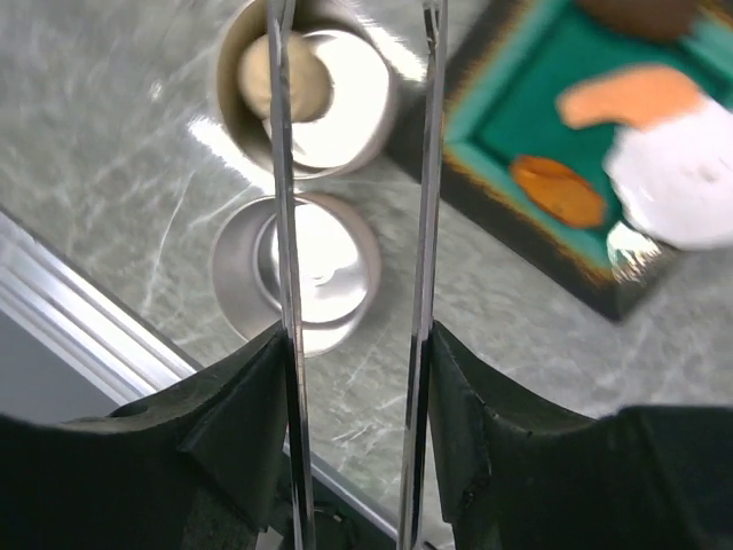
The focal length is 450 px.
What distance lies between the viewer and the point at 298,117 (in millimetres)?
322

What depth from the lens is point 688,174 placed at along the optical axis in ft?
0.91

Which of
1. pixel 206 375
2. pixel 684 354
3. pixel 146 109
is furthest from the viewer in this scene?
pixel 146 109

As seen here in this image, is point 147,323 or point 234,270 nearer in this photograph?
point 234,270

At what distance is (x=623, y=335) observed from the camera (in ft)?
1.10

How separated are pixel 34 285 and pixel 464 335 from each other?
0.41 meters

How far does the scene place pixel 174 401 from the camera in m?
0.08

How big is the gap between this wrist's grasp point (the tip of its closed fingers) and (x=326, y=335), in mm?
223

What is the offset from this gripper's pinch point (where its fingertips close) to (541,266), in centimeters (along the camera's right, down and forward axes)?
(12.2, -2.3, 16.7)

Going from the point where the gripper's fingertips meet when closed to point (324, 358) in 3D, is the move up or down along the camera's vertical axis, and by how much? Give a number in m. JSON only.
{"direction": "down", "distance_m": 0.056}

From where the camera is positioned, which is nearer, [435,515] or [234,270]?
[234,270]

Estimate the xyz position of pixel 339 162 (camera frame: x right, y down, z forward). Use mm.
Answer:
(-26, -82, 336)

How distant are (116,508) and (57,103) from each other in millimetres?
447

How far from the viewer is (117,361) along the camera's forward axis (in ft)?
1.42

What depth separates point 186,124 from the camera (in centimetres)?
36.6

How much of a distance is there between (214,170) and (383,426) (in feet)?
0.86

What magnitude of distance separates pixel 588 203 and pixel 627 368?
138mm

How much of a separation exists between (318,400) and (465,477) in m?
0.34

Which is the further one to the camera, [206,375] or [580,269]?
[580,269]

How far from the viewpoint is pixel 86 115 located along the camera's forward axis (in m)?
0.38

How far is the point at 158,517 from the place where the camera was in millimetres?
61

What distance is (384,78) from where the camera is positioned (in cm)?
31.8

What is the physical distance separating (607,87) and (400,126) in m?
0.14

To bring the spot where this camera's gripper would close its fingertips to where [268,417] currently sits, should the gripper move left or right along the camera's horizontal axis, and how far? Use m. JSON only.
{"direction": "left", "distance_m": 0.021}

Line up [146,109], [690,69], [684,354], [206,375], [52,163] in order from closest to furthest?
[206,375]
[690,69]
[684,354]
[146,109]
[52,163]

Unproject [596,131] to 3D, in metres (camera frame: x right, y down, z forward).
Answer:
(0.148, -0.095, 0.299)

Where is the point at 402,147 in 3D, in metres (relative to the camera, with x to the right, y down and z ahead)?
(0.019, -0.086, 0.311)
